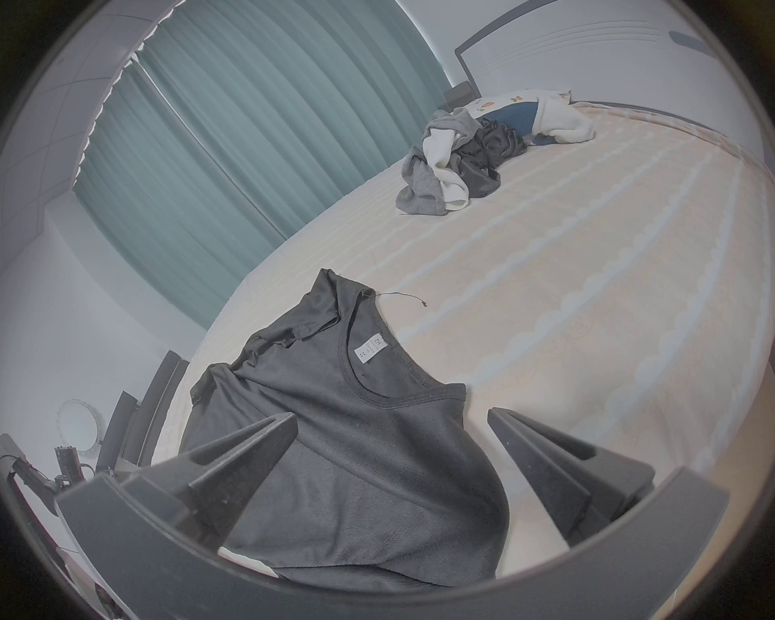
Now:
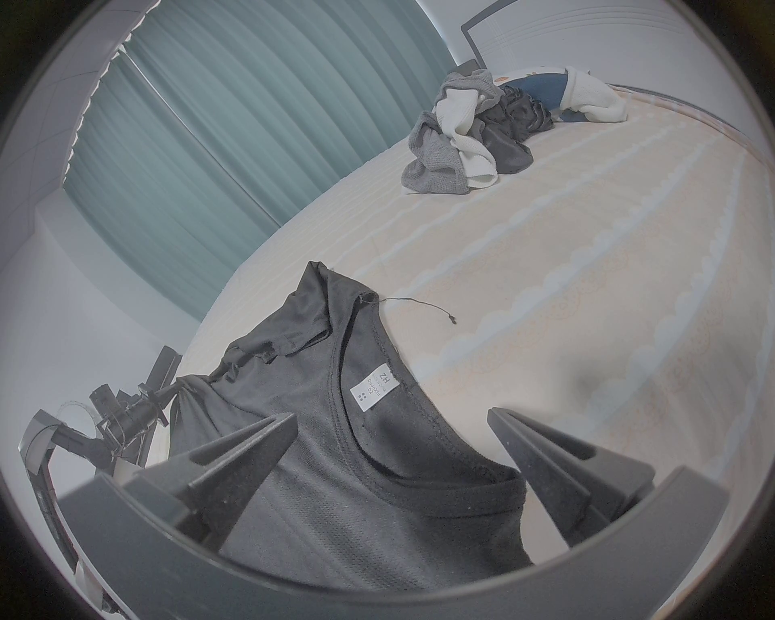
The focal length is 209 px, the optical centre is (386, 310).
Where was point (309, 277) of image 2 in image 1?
[321, 281]
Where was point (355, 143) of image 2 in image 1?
[356, 160]
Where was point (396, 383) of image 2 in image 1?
[385, 344]
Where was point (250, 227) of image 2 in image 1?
[256, 238]
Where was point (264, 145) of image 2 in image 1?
[271, 161]
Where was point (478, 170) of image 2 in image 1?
[453, 197]
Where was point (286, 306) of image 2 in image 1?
[302, 304]
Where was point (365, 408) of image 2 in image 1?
[364, 361]
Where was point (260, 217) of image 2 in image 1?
[267, 229]
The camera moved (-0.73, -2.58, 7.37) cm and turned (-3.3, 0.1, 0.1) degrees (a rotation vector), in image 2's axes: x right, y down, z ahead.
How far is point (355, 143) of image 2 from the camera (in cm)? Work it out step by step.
Match in image 1: (356, 160)
Lens distortion: too large to triangulate
Depth ≈ 115.3 cm
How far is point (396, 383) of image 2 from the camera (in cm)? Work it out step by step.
Match in image 1: (385, 344)
Lens distortion: small
Corrected for the turn = (385, 344) rotated by (3.3, -0.1, -0.1) degrees = (385, 332)
Shift in y = 332 − 383 = -51 px
Pixels from centre = 332 − 310 = 22 px
Depth = (focal length × move down − pixels from centre × move ahead) ÷ shift = (209 × (-2.58) − 22 × 7.37) ÷ (-51) = (-539.22 − 162.14) ÷ (-51) = -701.36 ÷ (-51) = 13.8 cm
